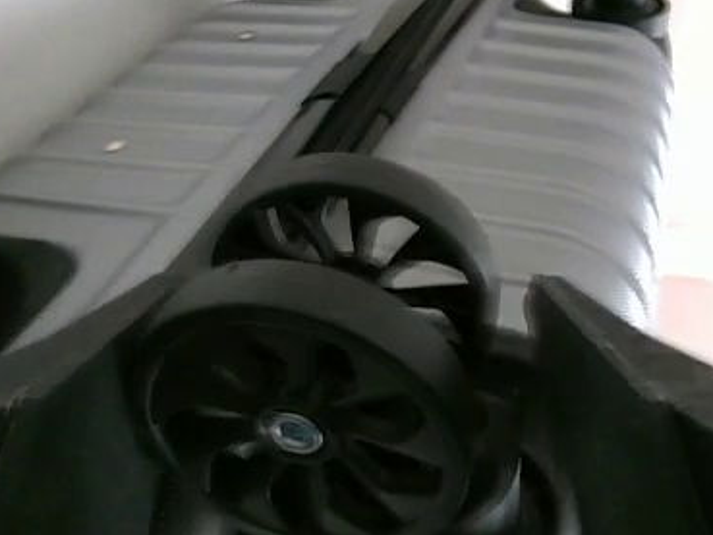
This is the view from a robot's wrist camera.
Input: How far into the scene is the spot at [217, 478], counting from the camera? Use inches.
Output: Approximately 5.0in
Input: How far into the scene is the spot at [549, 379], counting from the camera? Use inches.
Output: Approximately 5.4in
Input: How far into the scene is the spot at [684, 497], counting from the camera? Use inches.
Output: Approximately 3.0in
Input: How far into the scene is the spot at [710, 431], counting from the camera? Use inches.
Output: Approximately 2.8in
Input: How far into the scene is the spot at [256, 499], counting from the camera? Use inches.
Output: Approximately 4.9in
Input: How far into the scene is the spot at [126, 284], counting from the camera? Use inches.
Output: Approximately 6.9in
